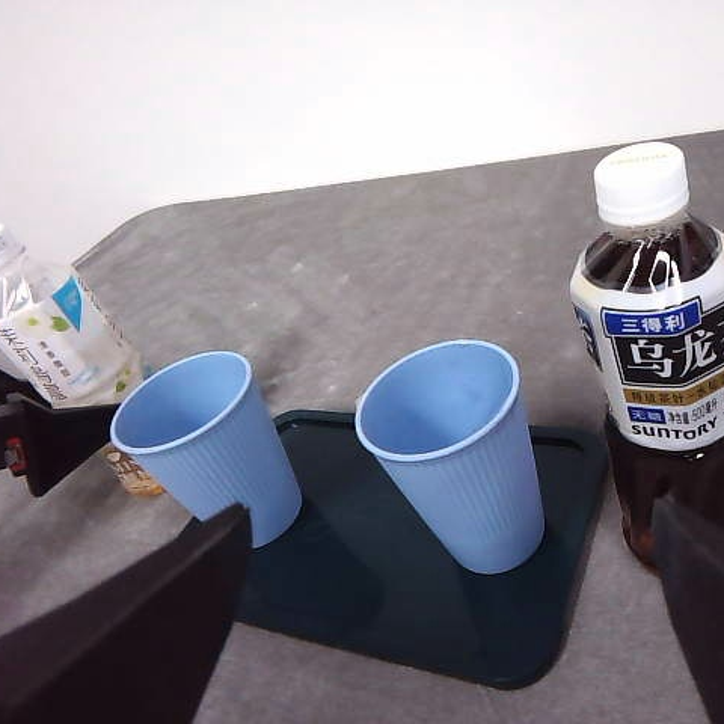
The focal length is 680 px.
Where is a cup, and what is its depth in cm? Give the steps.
Pixel: (178, 418)
Opposite edges: (152, 377), (299, 507)
Apparent span = √((299 − 152)² + (507 − 377)²) = 196 px
Actual span ≈ 12.2 cm
Depth = focal length × actual span ÷ apparent span = 680 × 12.2 ÷ 196 = 42.3 cm
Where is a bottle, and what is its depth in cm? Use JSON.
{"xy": [655, 282], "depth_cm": 23.2}
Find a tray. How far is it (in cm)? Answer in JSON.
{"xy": [356, 579], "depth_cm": 39.0}
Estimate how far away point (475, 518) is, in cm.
32.8
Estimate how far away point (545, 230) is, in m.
0.636
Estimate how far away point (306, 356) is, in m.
0.591
